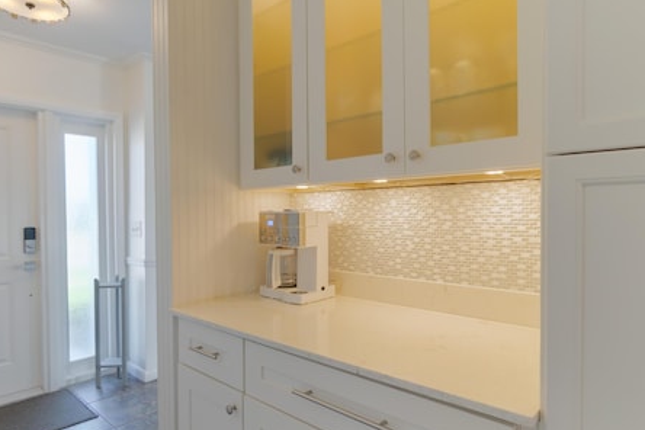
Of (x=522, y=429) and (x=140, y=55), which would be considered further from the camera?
(x=140, y=55)

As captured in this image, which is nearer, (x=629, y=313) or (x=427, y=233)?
(x=629, y=313)

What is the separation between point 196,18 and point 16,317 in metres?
2.34

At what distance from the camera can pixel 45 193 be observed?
8.64ft

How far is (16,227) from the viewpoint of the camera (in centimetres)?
257

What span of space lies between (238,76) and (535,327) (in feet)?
4.78

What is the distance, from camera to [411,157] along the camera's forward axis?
1.22m

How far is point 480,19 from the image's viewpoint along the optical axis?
1.13 m

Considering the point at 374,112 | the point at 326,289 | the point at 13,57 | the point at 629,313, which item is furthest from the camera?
the point at 13,57

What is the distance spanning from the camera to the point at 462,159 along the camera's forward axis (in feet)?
3.71

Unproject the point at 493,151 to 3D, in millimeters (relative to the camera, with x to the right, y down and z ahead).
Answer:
(434, -161, 1081)

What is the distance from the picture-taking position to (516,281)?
1340mm

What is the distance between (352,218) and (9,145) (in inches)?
92.7

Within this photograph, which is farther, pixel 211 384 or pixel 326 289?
pixel 326 289

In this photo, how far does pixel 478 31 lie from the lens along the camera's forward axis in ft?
3.71

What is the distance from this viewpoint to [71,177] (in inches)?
111

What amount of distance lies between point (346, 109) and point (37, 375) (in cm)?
282

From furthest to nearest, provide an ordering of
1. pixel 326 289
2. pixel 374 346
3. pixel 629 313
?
pixel 326 289, pixel 374 346, pixel 629 313

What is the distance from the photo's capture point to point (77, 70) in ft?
9.16

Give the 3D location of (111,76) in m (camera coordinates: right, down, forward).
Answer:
(-1.59, -1.03, 2.97)

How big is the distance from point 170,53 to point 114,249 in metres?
1.95

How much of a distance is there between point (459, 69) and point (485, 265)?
646mm

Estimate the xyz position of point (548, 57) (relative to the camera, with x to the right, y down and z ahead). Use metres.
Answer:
(0.39, -0.27, 0.74)
